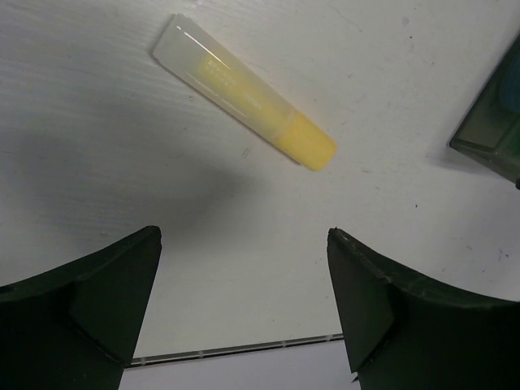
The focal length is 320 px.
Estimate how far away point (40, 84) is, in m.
0.137
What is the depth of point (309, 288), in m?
0.306
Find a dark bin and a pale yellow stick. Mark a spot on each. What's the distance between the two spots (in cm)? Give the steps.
Dark bin: at (496, 122), depth ≈ 26.3 cm
Pale yellow stick: at (244, 101), depth ≈ 16.0 cm
Difference across the image ≈ 20.7 cm
Depth difference = 26.3 - 16.0 = 10.3 cm
Distance = √(difference across the image² + depth difference²) = √(20.7² + 10.3²) = 23.1 cm
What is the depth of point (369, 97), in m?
0.205
